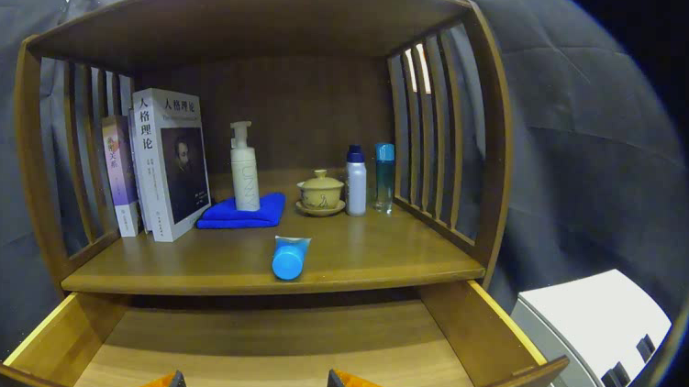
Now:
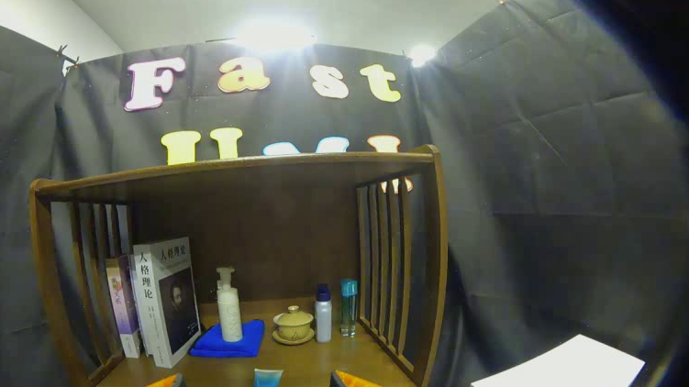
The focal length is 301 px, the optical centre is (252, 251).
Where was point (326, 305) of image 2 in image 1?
[359, 167]
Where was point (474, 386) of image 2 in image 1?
[522, 297]
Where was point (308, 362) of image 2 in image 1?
[340, 236]
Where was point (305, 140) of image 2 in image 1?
hidden
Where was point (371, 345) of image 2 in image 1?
[413, 221]
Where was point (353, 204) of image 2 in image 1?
[385, 77]
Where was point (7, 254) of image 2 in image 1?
[6, 162]
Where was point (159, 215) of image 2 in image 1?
[166, 87]
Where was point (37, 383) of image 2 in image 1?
[36, 300]
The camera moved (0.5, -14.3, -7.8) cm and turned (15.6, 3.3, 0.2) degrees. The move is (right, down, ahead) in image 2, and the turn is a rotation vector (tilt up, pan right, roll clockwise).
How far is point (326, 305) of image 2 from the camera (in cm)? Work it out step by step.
Match in image 1: (359, 167)
Lens distortion: too large to triangulate
Estimated depth ≈ 55.8 cm
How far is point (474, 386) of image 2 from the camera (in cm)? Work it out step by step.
Match in image 1: (522, 297)
Lens distortion: too large to triangulate
Estimated depth ≈ 44.7 cm
